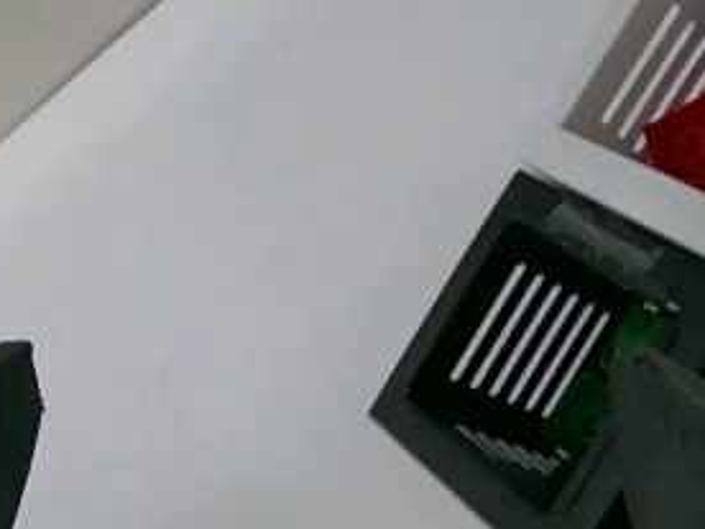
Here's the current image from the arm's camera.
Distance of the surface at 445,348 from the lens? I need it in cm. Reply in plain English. Relative to the camera, the surface at 445,348 sits at a depth of 36.4 centimeters.
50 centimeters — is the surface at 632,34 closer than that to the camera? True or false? true
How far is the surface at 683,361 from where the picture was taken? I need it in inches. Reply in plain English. The surface at 683,361 has a depth from the camera of 11.6 inches.
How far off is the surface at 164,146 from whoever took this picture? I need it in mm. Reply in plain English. The estimated depth of the surface at 164,146 from the camera is 772 millimeters.
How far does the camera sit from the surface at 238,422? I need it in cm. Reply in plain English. Relative to the camera, the surface at 238,422 sits at a depth of 61.3 centimeters.
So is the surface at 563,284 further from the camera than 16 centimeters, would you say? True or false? true
